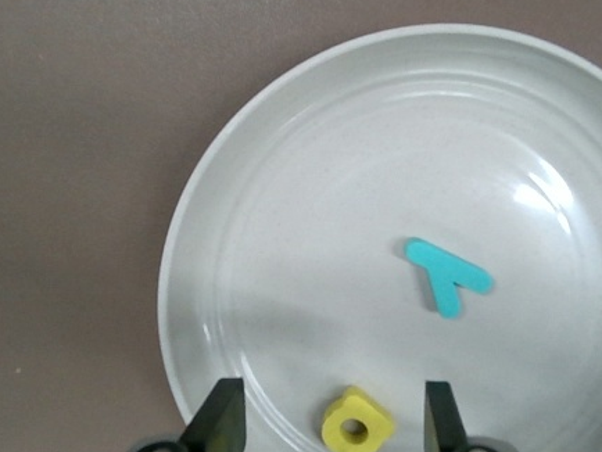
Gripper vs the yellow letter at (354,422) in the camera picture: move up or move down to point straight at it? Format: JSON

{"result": "down"}

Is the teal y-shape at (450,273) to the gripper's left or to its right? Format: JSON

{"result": "right"}

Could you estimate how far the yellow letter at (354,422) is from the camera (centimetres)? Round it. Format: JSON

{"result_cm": 21}

